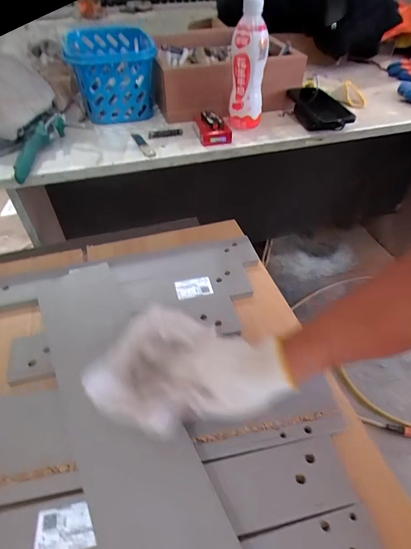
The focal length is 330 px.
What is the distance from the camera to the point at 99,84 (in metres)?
0.672

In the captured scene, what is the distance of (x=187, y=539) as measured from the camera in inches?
13.92

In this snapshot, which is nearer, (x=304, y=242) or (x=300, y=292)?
(x=300, y=292)

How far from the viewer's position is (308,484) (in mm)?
367

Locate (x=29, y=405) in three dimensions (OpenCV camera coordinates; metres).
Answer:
(-0.224, 0.166, 0.422)

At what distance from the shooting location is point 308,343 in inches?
15.19

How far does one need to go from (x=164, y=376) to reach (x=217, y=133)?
1.436ft

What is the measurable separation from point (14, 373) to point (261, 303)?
37.9cm

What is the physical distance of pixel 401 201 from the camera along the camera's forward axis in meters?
1.393

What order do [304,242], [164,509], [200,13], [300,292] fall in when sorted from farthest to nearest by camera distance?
[200,13], [304,242], [300,292], [164,509]

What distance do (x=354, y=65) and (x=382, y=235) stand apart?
0.766 meters

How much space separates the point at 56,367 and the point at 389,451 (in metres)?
1.040

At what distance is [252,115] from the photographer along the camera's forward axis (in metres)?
0.647

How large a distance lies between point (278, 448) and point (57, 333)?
13.25 inches

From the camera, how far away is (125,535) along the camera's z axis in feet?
1.136

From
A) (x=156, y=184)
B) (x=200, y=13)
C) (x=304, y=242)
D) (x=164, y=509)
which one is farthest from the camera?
(x=200, y=13)

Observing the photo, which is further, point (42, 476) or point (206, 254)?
point (206, 254)

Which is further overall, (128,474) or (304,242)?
(304,242)

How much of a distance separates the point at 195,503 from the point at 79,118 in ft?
2.276

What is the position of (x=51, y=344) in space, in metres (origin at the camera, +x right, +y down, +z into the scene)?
(-0.220, 0.100, 0.474)

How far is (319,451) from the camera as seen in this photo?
389 mm

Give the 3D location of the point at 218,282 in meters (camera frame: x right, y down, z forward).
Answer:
(0.022, 0.013, 0.571)

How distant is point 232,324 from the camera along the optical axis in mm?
513
